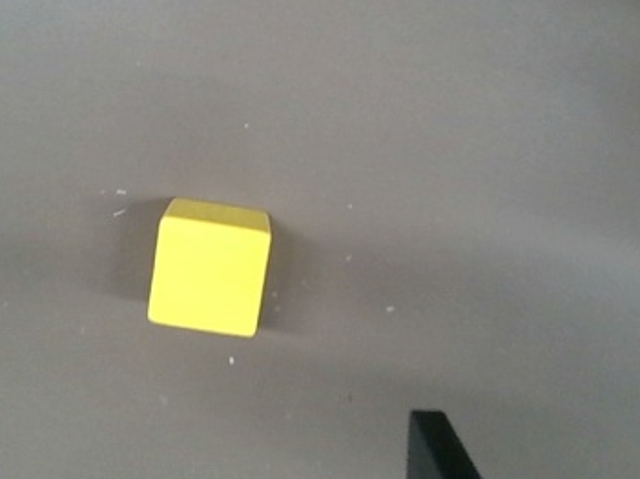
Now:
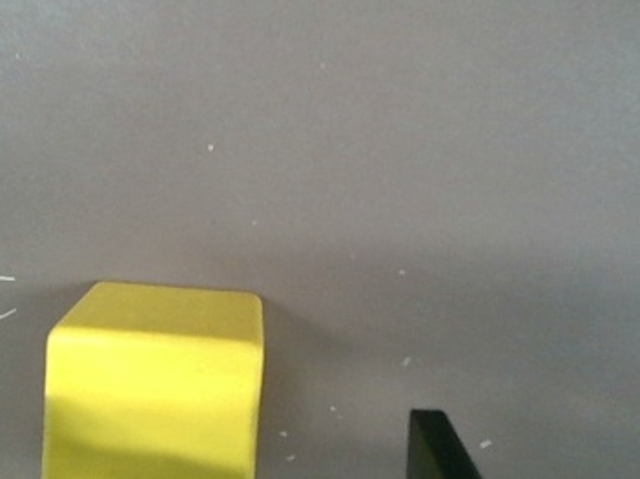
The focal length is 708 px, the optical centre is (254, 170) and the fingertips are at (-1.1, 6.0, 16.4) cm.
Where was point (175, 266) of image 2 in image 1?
[221, 192]
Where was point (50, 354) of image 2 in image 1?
[162, 229]
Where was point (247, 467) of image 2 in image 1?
[257, 298]
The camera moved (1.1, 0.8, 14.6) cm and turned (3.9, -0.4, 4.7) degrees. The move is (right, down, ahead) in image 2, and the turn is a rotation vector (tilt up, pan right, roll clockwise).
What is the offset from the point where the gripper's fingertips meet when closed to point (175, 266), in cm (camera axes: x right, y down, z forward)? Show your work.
Match in image 1: (221, 192)
Lens distortion: small
Corrected for the turn = (221, 192) rotated by (-3.9, 0.4, -4.7) degrees = (230, 243)
Disparity in x = 230 - 175 = 55 px
Pixels from centre = 230 - 254 = -24 px
Depth = (focal length · move right - pixels from centre · move ahead) / disparity = (708 · 1.1 - (-24) · 14.6) / 55 = (778.8 - (-350.4)) / 55 = 1129.2 / 55 = 20.5 cm
Right of the camera = (x - centre x) · depth / focal length = (175 - 254) · 20.5 / 708 = -2.3 cm
Down from the camera = (y - centre y) · depth / focal length = (266 - 170) · 20.5 / 708 = 2.8 cm
From the fingertips = (right, down, depth) - fingertips = (-2.3, 2.8, 20.5) - (-1.1, 6.0, 16.4) = (-1.2, -3.2, 4.1) cm
Between the fingers? no
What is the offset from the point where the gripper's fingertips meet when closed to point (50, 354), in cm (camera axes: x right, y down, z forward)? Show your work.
Match in image 1: (162, 229)
Lens distortion: small
Corrected for the turn = (162, 229) rotated by (-3.9, 0.4, -4.7) degrees = (173, 285)
Disparity in x = 173 - 50 = 123 px
Pixels from centre = 173 - 254 = -81 px
Depth = (focal length · move right - pixels from centre · move ahead) / disparity = (708 · 1.1 - (-81) · 14.6) / 123 = (778.8 - (-1182.6)) / 123 = 1961.4 / 123 = 15.9 cm
Right of the camera = (x - centre x) · depth / focal length = (50 - 254) · 15.9 / 708 = -4.6 cm
Down from the camera = (y - centre y) · depth / focal length = (354 - 170) · 15.9 / 708 = 4.1 cm
From the fingertips = (right, down, depth) - fingertips = (-4.6, 4.1, 15.9) - (-1.1, 6.0, 16.4) = (-3.5, -1.9, -0.5) cm
Between the fingers? no
